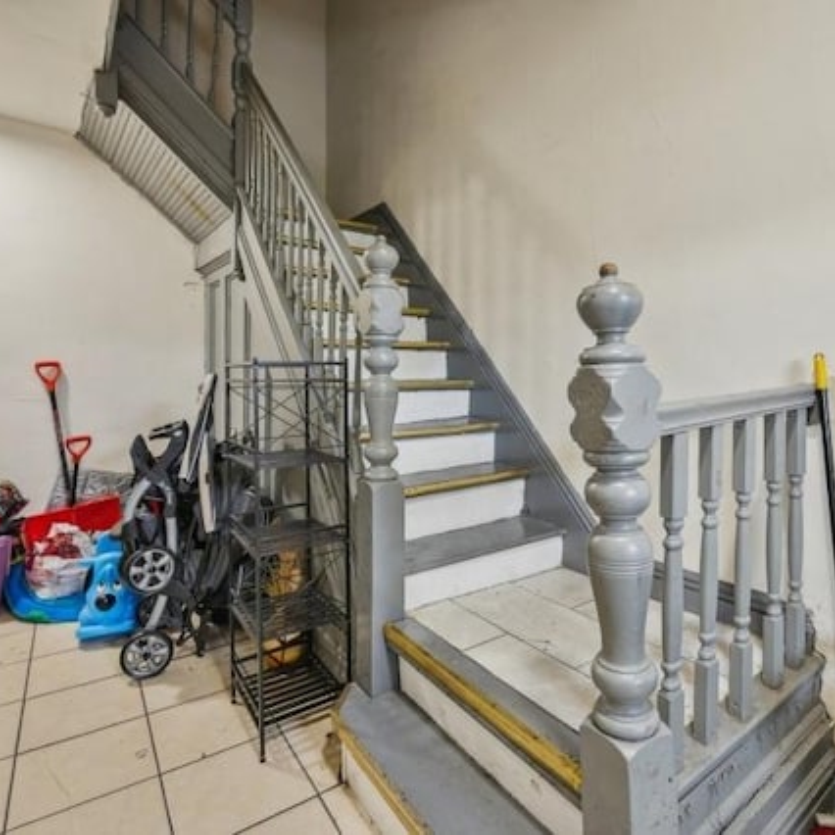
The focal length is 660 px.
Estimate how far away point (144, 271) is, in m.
3.758
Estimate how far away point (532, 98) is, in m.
2.658
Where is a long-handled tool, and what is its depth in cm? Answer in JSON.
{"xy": [51, 381], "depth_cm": 350.2}
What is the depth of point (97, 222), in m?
3.632
